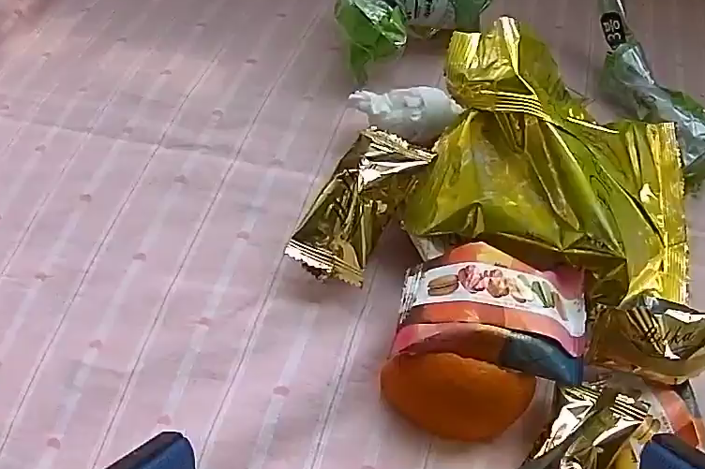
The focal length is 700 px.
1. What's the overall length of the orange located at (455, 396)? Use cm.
6.0 centimetres.
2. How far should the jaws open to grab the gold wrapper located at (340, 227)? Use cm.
3.4 centimetres.
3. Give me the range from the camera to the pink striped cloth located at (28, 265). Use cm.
30.6 centimetres.
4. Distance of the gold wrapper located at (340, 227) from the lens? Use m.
0.312 metres.
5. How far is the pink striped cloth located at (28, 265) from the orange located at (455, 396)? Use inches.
8.5 inches.
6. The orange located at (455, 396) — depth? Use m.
0.275 metres.
